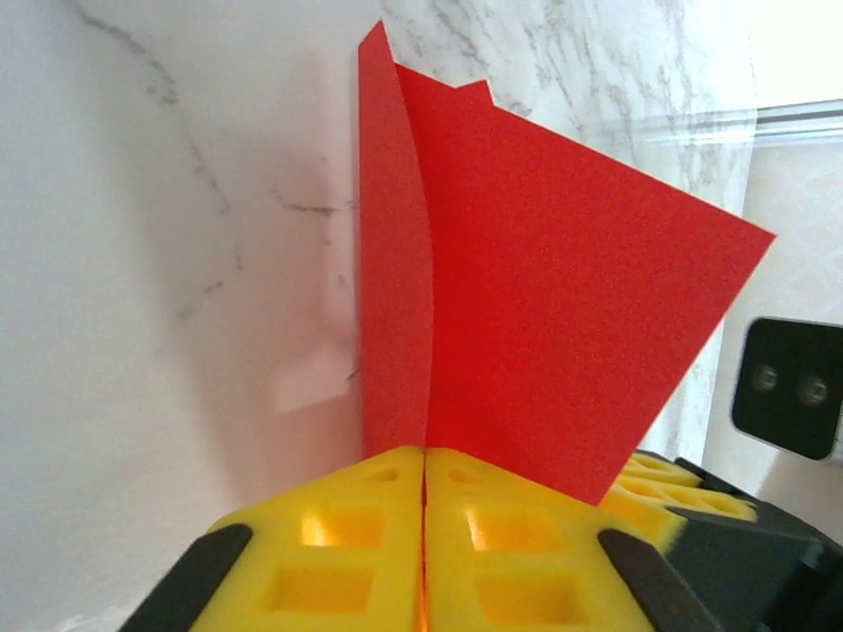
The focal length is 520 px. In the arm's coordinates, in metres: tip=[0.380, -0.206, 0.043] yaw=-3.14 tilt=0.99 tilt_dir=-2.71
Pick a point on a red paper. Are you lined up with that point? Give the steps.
Red paper: pixel (563, 282)
Where the gripper would land if lowered straight down: (308, 433)
Error right in the picture ≈ 0.023 m
Error up in the picture ≈ 0.035 m
Picture right, in the arm's axes = (cos(yaw), sin(yaw)) = (cos(-3.14), sin(-3.14)) = (-1.000, -0.002)
Picture up, in the arm's axes = (-sin(yaw), cos(yaw)) = (0.002, -1.000)
Move = error right × picture right + error up × picture up = 0.023 × (-1.000, -0.002) + 0.035 × (0.002, -1.000) = (-0.023, -0.035) m
Goal = tip + move = (0.380, -0.206) + (-0.023, -0.035) = (0.357, -0.241) m
Distance to move = √((-0.023)² + (-0.035)²) = 0.042 m
Lined up (within 0.02 m)? 0.042 ≥ 0.02, so no
